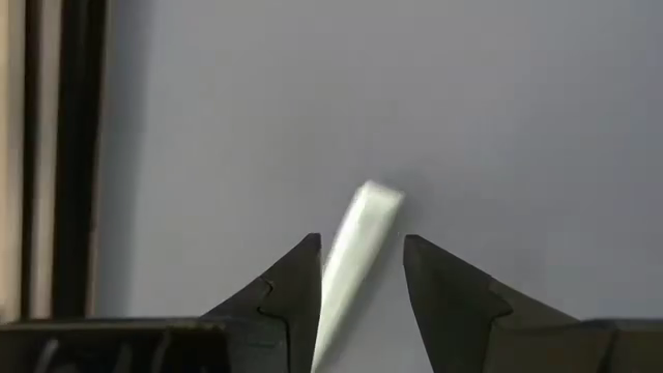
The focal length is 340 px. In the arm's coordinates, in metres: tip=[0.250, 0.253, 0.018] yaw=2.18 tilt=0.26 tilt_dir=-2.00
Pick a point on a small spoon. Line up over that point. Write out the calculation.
Small spoon: pixel (352, 249)
Going straight down, the gripper lands at: (367, 234)
Gap right in the image ≈ -0.005 m
Gap up in the image ≈ -0.006 m
Image right, in the arm's axes = (cos(yaw), sin(yaw)) = (cos(2.18), sin(2.18)) = (-0.572, 0.820)
Image up, in the arm's axes = (-sin(yaw), cos(yaw)) = (-0.820, -0.572)
Move = gap right × image right + gap up × image up = -0.005 × (-0.572, 0.820) + (-0.006) × (-0.820, -0.572) = (0.008, -0.001) m
New position = tip + move = (0.250, 0.253) + (0.008, -0.001) = (0.258, 0.252) m
Distance to move = √(0.008² + (-0.001)²) = 0.008 m
Lined up already (within 0.02 m)? 0.008 < 0.02, so yes
